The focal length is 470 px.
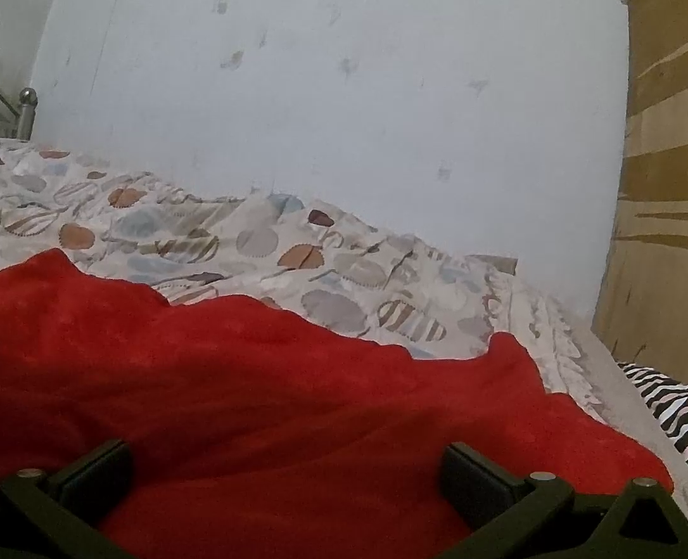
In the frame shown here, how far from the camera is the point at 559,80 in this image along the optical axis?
1.388 m

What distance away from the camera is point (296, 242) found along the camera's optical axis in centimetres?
62.9

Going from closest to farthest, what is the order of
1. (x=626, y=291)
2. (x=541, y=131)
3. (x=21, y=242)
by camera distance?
(x=21, y=242)
(x=626, y=291)
(x=541, y=131)

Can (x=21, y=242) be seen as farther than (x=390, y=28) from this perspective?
No

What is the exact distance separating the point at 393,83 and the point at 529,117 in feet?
1.508

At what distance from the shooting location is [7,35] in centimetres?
138.6

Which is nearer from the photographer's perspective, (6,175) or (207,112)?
(6,175)

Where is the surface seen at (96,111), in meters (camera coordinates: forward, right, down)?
(1.603, -0.943, -0.691)

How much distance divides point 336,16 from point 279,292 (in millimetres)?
1361

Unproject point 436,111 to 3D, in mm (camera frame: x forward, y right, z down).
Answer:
(1456, 308, -548)

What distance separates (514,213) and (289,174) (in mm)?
738

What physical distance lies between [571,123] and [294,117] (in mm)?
923

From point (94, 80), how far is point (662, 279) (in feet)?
6.701

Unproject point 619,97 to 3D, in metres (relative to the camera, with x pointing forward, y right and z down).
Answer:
(1.356, 0.965, -0.652)

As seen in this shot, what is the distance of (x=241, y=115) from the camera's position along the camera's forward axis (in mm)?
1536

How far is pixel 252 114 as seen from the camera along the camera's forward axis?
1.532m

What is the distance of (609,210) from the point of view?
139.8cm

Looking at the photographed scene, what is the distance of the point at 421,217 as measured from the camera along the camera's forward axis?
1489mm

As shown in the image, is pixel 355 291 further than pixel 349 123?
No

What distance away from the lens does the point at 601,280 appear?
1.420 m

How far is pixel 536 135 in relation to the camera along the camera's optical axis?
4.654 feet

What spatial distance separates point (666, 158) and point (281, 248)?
1.128 m

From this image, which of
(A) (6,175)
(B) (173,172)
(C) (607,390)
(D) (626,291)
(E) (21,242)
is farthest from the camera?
(B) (173,172)
